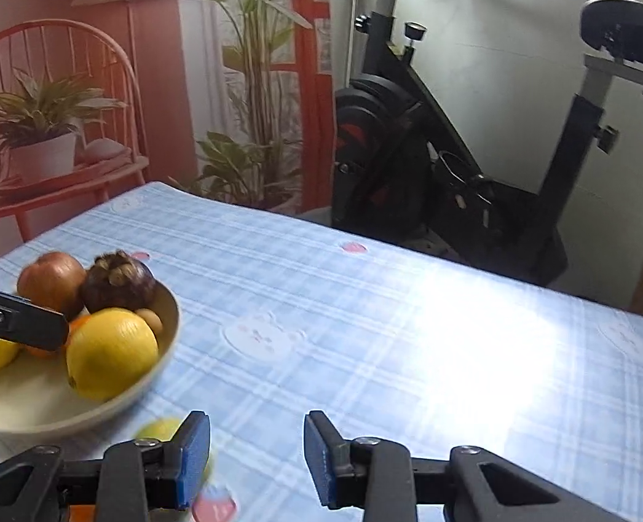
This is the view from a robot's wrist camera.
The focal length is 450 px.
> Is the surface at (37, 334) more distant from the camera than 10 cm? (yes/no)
Yes
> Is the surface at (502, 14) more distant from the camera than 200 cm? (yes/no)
No
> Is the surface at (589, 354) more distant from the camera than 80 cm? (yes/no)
No
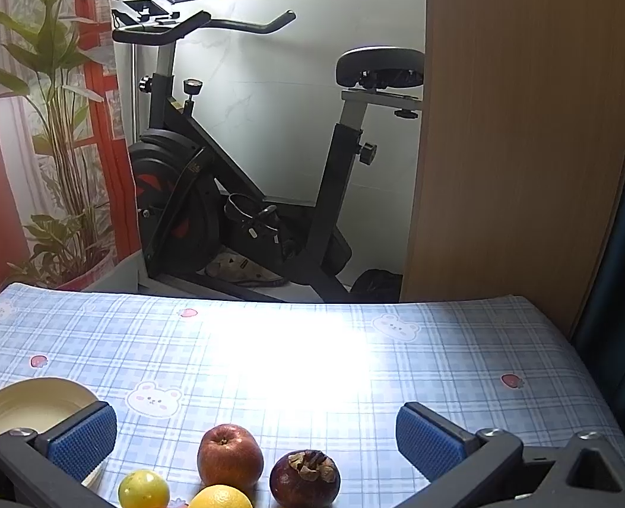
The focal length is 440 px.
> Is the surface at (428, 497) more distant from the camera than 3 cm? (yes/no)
Yes
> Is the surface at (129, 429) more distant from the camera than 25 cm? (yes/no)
Yes
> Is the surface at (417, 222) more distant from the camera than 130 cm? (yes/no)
No
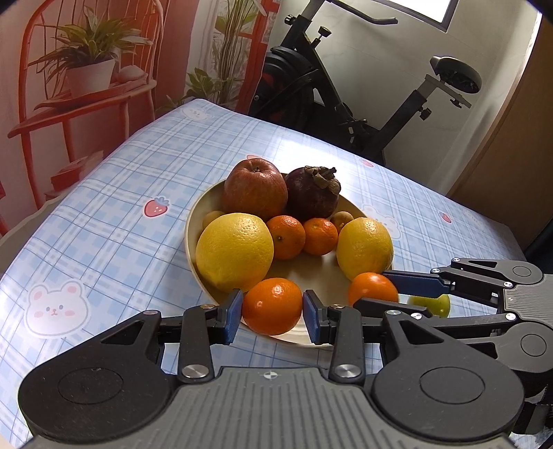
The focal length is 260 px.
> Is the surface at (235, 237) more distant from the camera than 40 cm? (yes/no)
No
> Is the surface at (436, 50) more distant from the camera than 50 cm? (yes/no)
Yes
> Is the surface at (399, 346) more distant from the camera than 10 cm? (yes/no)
No
